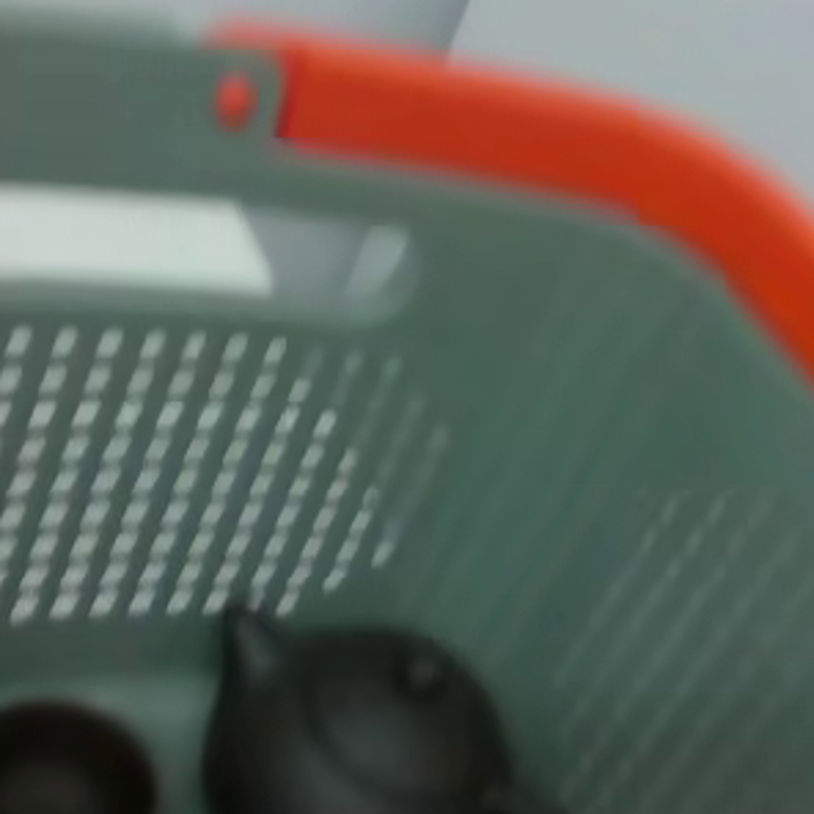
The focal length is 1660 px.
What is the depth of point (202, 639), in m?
0.438
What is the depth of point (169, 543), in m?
0.410
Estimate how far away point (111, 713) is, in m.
0.411
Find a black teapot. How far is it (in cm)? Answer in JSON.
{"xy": [361, 790], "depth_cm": 39.8}
